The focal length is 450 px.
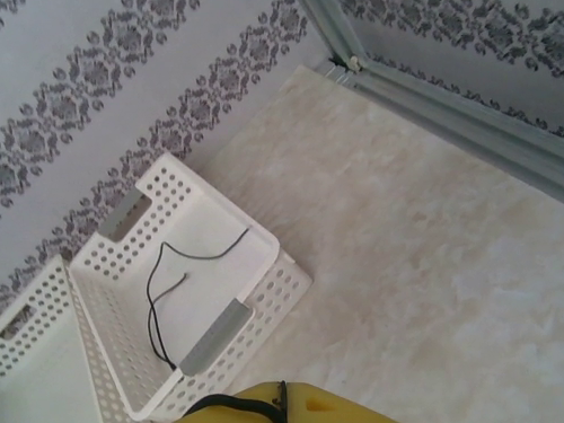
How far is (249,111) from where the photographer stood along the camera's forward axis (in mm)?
682

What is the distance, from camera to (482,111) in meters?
0.48

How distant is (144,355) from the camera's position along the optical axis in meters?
0.51

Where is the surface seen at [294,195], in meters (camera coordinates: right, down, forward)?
(0.016, -0.019, 0.543)

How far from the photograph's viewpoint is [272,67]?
0.66 metres

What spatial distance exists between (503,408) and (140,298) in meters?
0.46

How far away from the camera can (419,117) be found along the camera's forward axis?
0.51 m

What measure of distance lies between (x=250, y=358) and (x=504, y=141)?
0.33 metres

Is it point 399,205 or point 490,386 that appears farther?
point 399,205

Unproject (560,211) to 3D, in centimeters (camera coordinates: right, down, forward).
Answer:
(22.5, 0.0, 35.7)

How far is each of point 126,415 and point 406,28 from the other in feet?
1.72

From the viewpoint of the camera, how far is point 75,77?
1.814 ft

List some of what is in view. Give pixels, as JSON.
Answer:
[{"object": "dark cable", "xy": [223, 401]}, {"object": "black cable", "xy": [152, 305]}]

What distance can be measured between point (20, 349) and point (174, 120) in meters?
0.42

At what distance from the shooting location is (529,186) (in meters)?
0.38

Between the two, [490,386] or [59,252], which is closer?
[490,386]

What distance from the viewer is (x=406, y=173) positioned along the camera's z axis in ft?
1.53

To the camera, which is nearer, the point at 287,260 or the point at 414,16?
the point at 287,260
